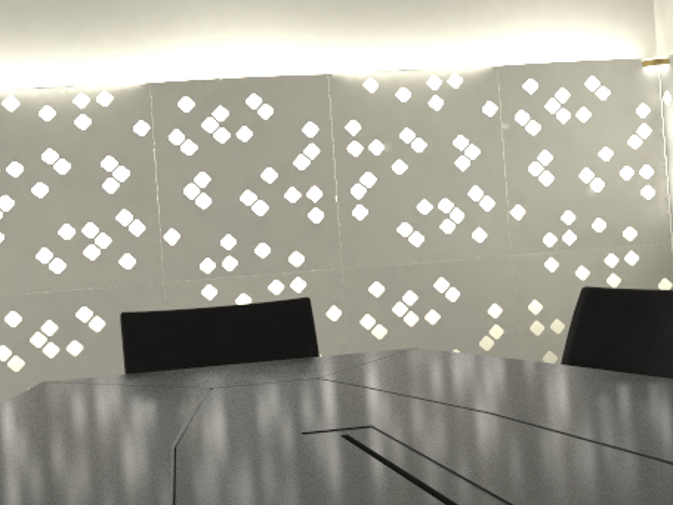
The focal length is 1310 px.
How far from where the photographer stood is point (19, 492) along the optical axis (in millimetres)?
1376

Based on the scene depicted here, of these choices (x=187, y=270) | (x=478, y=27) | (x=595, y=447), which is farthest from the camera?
(x=478, y=27)

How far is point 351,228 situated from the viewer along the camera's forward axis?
173 inches

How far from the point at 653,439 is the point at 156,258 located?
296 cm

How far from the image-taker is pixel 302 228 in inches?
172

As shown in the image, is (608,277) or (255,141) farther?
(608,277)

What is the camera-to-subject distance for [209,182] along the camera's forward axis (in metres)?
4.28

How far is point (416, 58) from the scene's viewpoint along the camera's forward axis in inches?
180

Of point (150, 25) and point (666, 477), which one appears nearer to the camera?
point (666, 477)

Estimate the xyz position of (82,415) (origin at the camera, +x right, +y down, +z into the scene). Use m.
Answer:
(-0.38, 0.24, 1.94)

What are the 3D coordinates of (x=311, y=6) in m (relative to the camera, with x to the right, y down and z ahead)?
(-0.09, -0.85, 4.50)

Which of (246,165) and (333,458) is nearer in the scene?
(333,458)

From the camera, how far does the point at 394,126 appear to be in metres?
4.43

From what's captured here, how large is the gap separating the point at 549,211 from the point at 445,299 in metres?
0.49

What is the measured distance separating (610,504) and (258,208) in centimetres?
338

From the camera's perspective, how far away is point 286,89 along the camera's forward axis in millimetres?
4322

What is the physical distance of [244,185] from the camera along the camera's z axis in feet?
14.1

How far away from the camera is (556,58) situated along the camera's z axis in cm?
470

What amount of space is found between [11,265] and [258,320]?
1.57 metres

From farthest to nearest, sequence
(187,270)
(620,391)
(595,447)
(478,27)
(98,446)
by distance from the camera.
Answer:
(478,27) > (187,270) > (620,391) > (98,446) > (595,447)

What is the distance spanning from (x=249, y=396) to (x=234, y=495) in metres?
0.75

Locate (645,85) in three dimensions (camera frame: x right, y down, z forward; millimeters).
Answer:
(1083, -587, 4611)

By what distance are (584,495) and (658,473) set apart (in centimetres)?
11
